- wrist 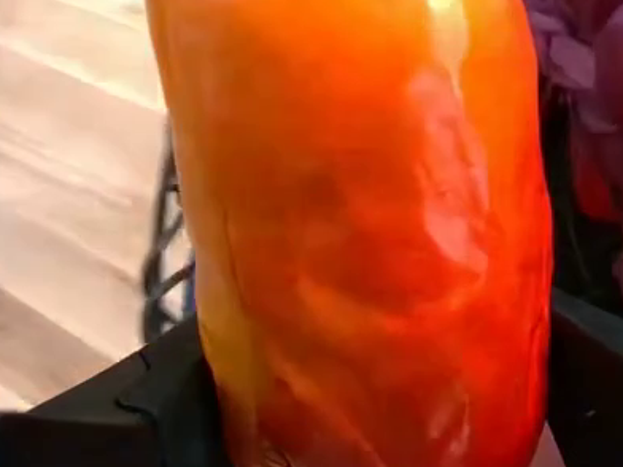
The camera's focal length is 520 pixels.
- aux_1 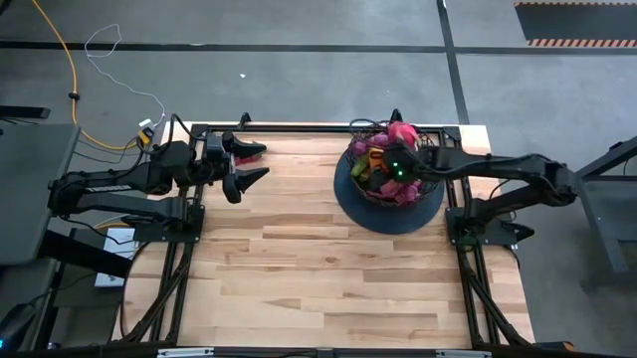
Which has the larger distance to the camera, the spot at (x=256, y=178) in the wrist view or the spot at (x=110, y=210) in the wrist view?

the spot at (x=110, y=210) in the wrist view

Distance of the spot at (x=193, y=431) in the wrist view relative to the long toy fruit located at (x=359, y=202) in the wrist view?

1.6 in

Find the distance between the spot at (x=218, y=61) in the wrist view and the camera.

2.4 in

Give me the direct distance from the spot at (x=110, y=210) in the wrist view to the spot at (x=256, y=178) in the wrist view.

10.5 in

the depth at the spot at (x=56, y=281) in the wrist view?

12.1 in

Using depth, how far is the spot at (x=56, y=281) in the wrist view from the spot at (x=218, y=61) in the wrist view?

11.2 in

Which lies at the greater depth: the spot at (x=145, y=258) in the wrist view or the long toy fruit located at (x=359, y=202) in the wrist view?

the spot at (x=145, y=258) in the wrist view

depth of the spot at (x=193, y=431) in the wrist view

2.9 in

